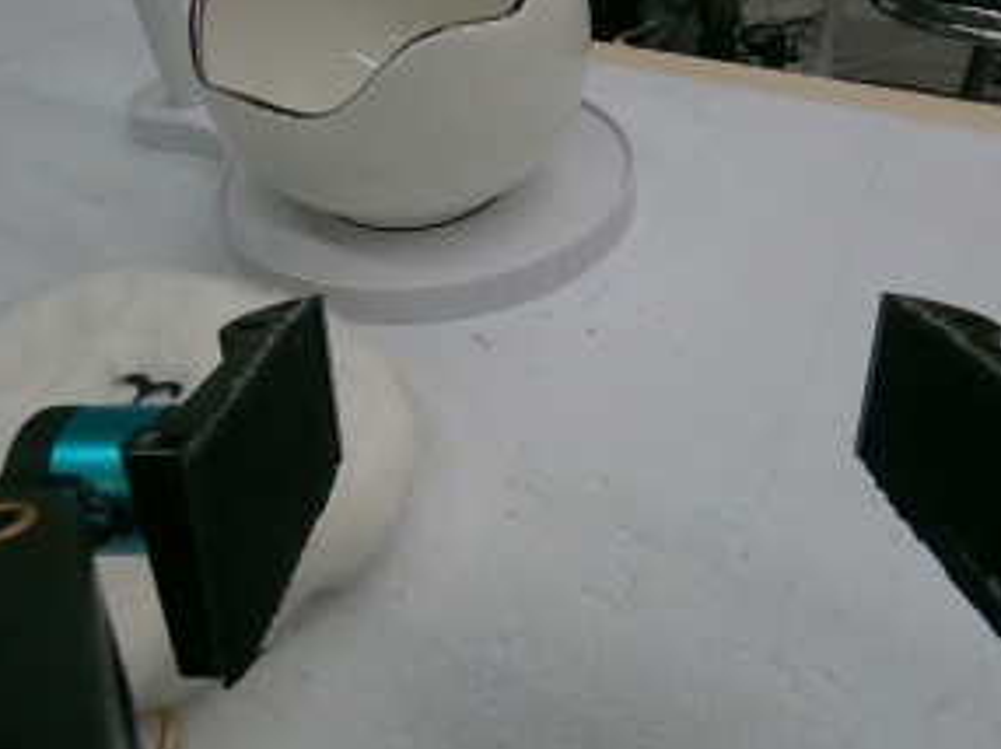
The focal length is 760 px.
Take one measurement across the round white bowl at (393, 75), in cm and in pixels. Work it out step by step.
Real span ≈ 11.9 cm
Opposite edges: (208, 96), (579, 96)
Span in the image = 579 − 208 = 371 px
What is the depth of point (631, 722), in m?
0.163
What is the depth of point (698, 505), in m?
0.203
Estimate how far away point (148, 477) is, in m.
0.073
